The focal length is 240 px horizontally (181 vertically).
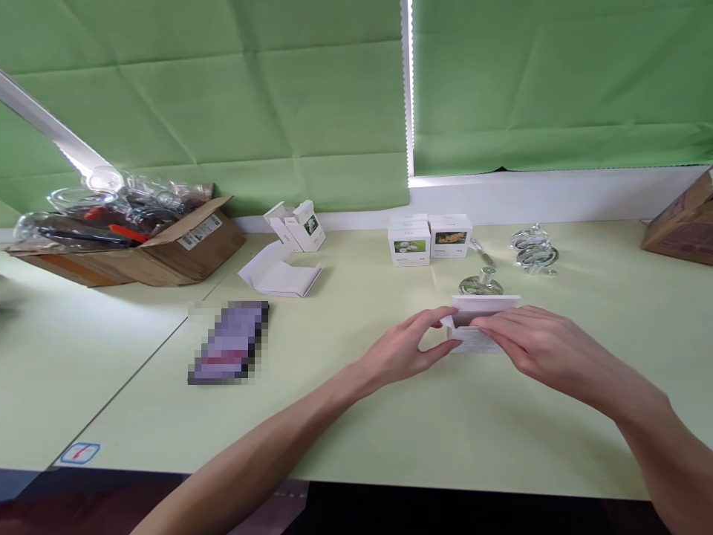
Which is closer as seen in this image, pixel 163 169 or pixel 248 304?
pixel 248 304

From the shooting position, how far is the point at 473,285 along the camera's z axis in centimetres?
38.0

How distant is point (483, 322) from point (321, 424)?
22.5 centimetres

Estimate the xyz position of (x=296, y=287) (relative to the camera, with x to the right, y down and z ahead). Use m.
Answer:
(-0.114, 0.053, 0.493)

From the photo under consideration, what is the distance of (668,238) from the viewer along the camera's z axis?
0.367 m

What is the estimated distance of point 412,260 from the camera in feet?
1.554

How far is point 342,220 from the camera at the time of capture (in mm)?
676

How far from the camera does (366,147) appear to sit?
47.0 cm

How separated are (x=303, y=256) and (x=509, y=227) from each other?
50.0 centimetres

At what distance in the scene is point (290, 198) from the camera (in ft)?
1.943

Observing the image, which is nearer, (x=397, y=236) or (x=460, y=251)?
(x=397, y=236)

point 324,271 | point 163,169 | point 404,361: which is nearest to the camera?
point 404,361

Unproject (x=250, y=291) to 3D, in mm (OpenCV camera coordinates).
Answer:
(-211, 66, 530)

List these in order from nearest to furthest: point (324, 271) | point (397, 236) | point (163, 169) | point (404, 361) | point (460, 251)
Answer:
point (404, 361)
point (397, 236)
point (460, 251)
point (324, 271)
point (163, 169)

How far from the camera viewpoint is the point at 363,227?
644 mm

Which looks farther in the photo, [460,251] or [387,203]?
[387,203]

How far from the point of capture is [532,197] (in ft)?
1.548

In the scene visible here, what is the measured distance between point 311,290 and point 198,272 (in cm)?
25.9

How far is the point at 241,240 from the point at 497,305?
2.109 ft

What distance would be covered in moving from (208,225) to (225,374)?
0.417 m

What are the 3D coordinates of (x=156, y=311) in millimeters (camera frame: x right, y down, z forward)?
(-401, 119, 564)

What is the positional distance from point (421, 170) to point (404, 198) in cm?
11.0

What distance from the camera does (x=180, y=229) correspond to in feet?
1.588
